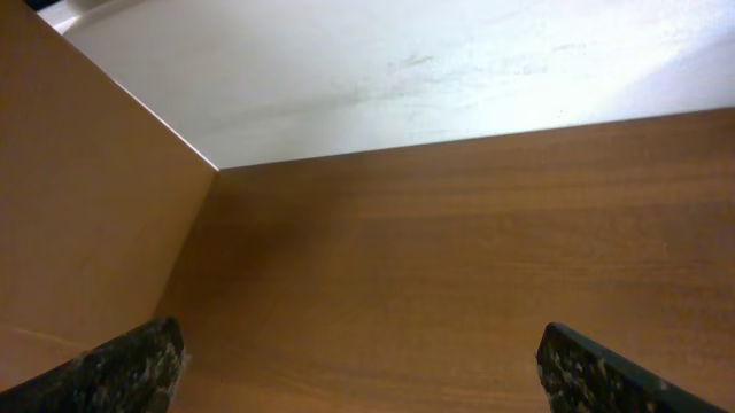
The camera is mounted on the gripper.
Which object has the greater depth, the surface at (686, 367) or the surface at (49, 18)?
Answer:
the surface at (49, 18)
does the surface at (659, 106) sit closer to the lens than the surface at (211, 310) does
Write 1 for yes and 0 for no.
Answer:
1
Between the surface at (49, 18) and the surface at (659, 106), how far is it?
Answer:
about 94.7 cm
Work out how far the surface at (363, 184) is from the camera's viewpoint.
Answer:
about 67.5 cm
Range to the surface at (131, 181)?
Answer:
about 68.0 cm
Estimate how far from the lens the surface at (443, 125) is.
Answer:
about 63.0 cm
What's the spatial distance between the surface at (686, 367) and the surface at (443, 125)?
Answer:
about 44.0 cm
